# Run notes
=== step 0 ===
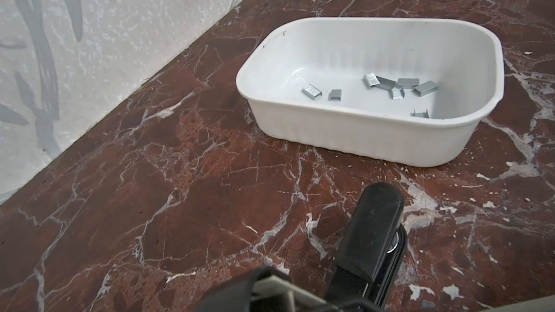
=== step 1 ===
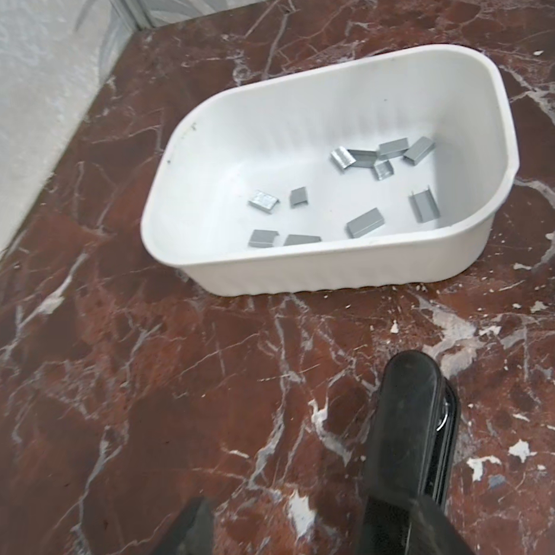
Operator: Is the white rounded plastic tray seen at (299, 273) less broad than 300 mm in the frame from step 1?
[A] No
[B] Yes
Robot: B
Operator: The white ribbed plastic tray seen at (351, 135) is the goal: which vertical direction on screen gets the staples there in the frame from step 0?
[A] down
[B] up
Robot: A
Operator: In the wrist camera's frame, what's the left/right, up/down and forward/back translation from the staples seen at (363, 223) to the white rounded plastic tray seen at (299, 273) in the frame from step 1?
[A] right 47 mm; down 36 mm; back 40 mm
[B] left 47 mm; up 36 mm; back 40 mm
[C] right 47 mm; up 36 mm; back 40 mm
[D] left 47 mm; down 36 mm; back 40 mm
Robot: D
